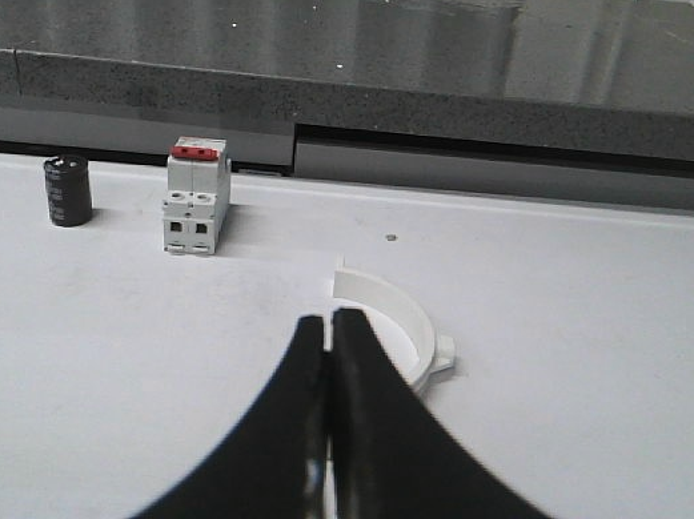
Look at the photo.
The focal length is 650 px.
Placing cropped thumbnails of the black cylinder at x=65, y=172 and the breaker side by side in their original left-to-right order, which would be at the right end, the breaker or the black cylinder at x=65, y=172?
the breaker
If my eyes are on the black cylinder at x=65, y=172 and I'm where the camera is, should I glance right or left to spot the breaker?
right
